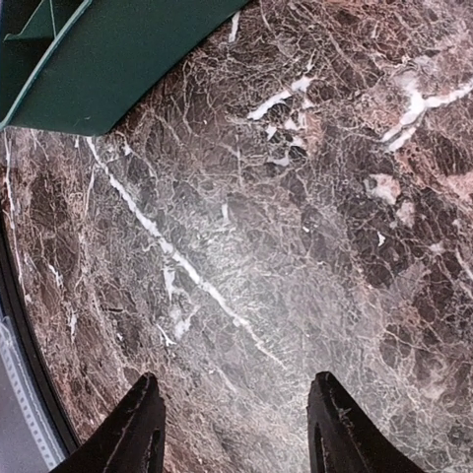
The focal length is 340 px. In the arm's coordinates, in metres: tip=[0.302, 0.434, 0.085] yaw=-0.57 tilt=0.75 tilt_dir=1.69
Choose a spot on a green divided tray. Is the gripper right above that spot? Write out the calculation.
Green divided tray: pixel (78, 61)
Where the gripper would land: (309, 356)
Error right in the picture ≈ -0.095 m
Error up in the picture ≈ 0.153 m
Picture right, in the arm's axes = (cos(yaw), sin(yaw)) = (cos(-0.57), sin(-0.57)) = (0.842, -0.540)
Picture up, in the arm's axes = (-sin(yaw), cos(yaw)) = (0.540, 0.842)
Move = error right × picture right + error up × picture up = -0.095 × (0.842, -0.540) + 0.153 × (0.540, 0.842) = (0.003, 0.180) m
Target = tip + move = (0.302, 0.434) + (0.003, 0.180) = (0.305, 0.614) m
Length of the move = √(0.003² + 0.180²) = 0.180 m
Lined up (within 0.02 m)? 0.180 ≥ 0.02, so no
